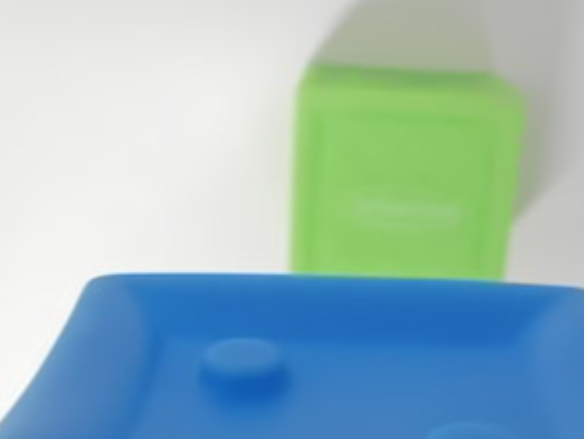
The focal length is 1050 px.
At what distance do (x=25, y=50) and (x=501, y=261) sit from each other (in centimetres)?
14.5

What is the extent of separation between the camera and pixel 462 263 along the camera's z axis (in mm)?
252

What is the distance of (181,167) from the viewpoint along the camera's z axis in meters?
0.305

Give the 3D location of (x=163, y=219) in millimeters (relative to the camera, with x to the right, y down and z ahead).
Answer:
(-37, 0, 309)

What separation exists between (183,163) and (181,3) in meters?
0.044

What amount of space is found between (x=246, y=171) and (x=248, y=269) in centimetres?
2.9

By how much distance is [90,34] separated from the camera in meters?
0.298

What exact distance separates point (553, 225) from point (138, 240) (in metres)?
0.121

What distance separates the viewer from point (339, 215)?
25.2 cm

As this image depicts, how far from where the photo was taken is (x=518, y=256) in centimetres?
30.5

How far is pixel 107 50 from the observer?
29.9 centimetres

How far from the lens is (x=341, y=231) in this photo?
0.253m

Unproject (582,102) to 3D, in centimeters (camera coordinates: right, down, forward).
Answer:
(8.1, -3.3, 29.3)

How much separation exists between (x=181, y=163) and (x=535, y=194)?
10.2cm

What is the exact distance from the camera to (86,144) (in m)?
0.306

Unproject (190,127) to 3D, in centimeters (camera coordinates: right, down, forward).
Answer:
(-2.9, -2.6, 30.2)

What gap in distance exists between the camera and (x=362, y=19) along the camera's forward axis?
11.51 inches
